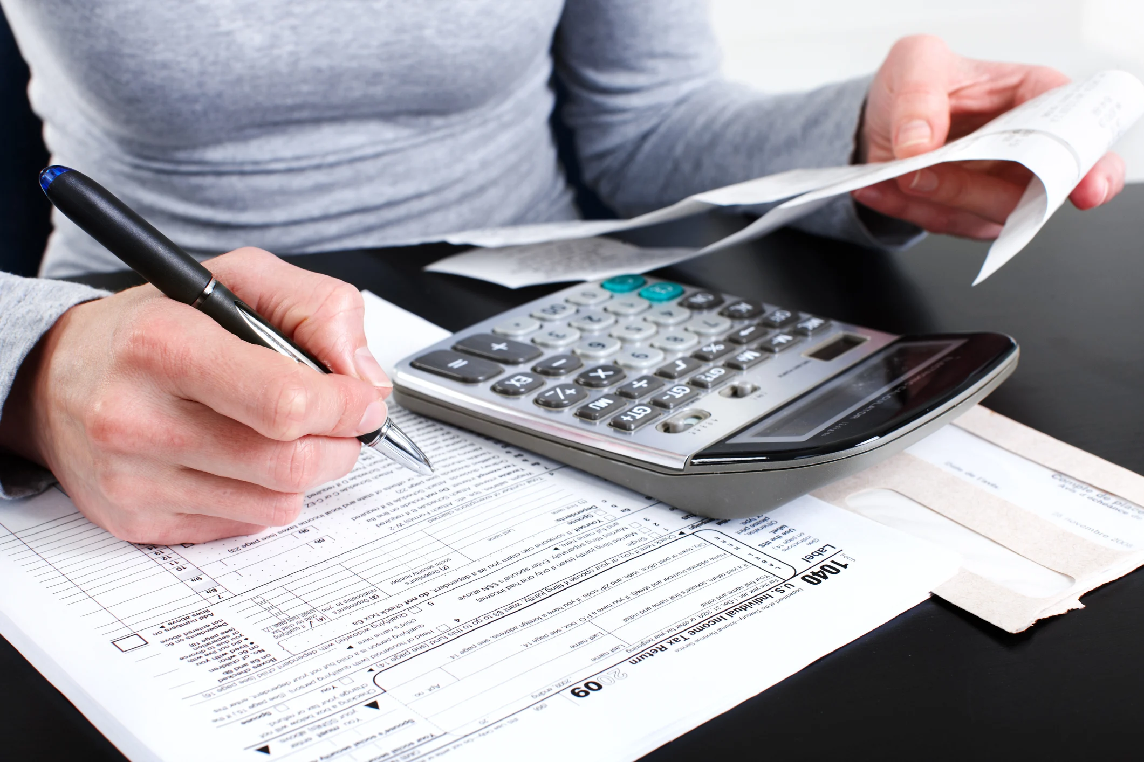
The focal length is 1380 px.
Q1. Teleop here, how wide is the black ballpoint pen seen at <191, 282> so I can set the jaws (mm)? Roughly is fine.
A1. 11

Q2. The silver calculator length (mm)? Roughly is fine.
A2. 182

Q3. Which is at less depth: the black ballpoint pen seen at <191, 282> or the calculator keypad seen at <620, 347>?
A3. black ballpoint pen

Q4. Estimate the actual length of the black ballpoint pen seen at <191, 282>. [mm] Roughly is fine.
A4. 128

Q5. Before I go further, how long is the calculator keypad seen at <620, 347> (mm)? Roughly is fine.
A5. 131

